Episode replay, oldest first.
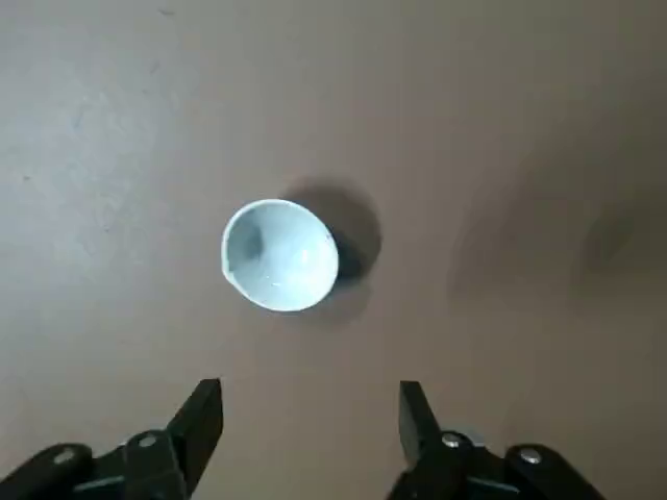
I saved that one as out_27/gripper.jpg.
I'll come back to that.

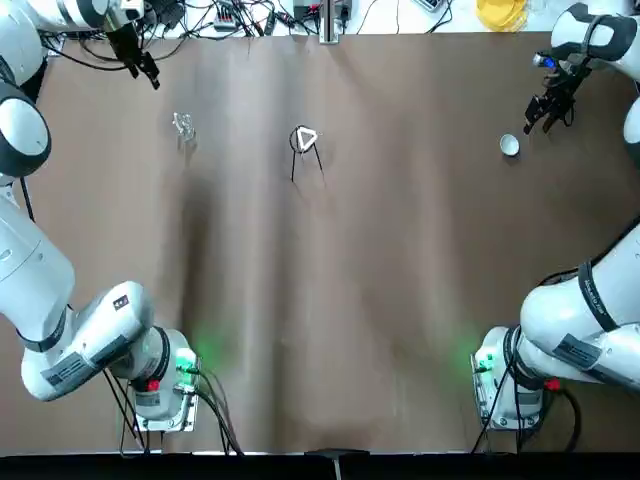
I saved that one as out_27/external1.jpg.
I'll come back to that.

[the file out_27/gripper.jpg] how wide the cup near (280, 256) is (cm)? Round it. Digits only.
7

